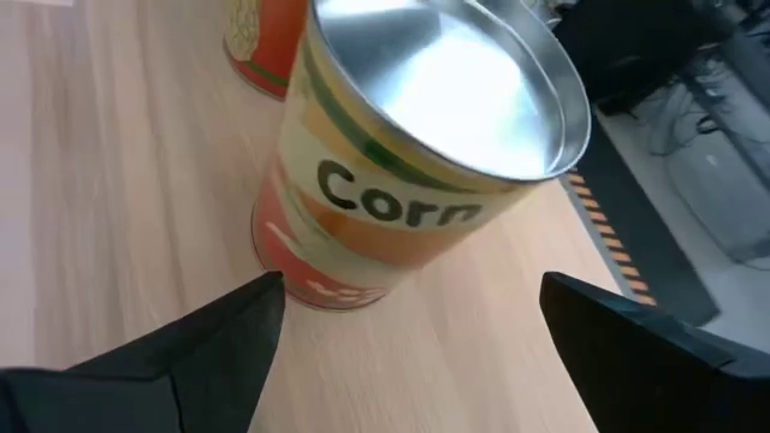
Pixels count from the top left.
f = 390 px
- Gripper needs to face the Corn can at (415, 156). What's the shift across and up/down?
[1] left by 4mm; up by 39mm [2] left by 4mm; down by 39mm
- [1]
